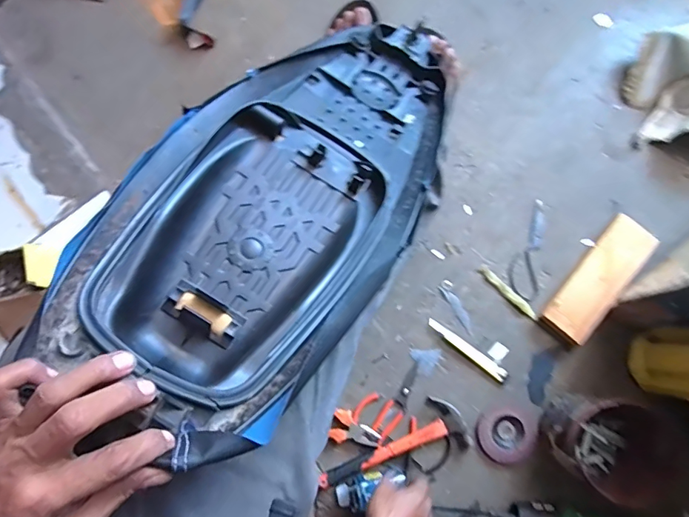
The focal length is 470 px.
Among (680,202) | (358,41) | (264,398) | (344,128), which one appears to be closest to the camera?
(264,398)

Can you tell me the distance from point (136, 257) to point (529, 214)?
2.278ft

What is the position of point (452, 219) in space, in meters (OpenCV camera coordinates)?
(0.200, -0.072, 0.864)

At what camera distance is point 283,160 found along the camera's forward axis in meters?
0.531

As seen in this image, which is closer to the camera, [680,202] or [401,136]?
[401,136]

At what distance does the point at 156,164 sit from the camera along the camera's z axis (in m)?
0.459

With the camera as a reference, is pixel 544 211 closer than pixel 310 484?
No

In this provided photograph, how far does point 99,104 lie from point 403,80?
60.8cm

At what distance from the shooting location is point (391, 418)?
799 millimetres

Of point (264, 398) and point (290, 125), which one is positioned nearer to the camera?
point (264, 398)

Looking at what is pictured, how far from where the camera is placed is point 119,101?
0.922 m

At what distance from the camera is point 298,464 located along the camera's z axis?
0.465 m

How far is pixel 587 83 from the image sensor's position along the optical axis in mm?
891

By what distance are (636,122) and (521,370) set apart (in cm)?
51.5

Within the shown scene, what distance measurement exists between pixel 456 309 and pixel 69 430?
669mm

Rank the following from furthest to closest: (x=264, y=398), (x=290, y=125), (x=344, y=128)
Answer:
(x=344, y=128)
(x=290, y=125)
(x=264, y=398)

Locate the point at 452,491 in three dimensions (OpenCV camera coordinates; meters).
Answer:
(0.180, 0.390, 0.779)

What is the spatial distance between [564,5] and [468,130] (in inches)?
12.92

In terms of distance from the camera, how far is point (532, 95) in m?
0.902

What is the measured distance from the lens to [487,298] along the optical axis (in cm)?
83.2

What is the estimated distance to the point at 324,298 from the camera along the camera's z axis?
1.504ft

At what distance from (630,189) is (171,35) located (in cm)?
93.4

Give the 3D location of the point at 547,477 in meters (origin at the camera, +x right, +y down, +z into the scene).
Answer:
(0.335, 0.362, 0.769)
